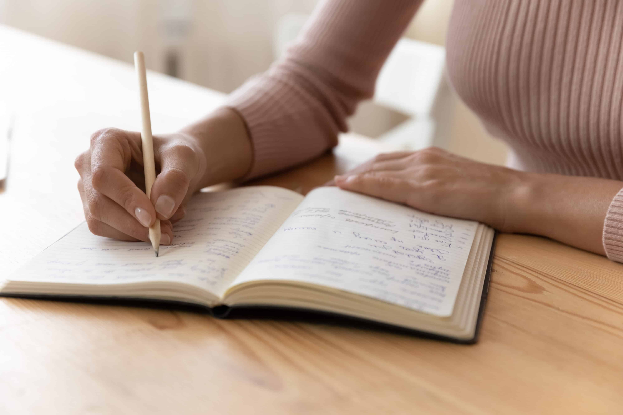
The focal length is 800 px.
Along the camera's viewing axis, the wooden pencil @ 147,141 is 60.6cm out.
